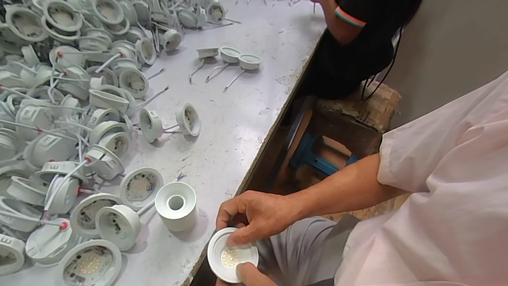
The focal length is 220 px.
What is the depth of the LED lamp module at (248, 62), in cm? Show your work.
Opposite edges: (238, 62), (261, 62)
Real size ≈ 7.0 cm
Size in the image = 261 − 238 = 23 px
Distance = focal length × real size / size in the image = 220 × 7.0 / 23 = 67.0 cm
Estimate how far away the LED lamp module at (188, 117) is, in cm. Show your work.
Opposite edges: (181, 107), (196, 136)
Real size ≈ 7.2 cm
Size in the image = √((196 − 181)² + (136 − 107)²) = 33 px
Distance = focal length × real size / size in the image = 220 × 7.2 / 33 = 48.0 cm
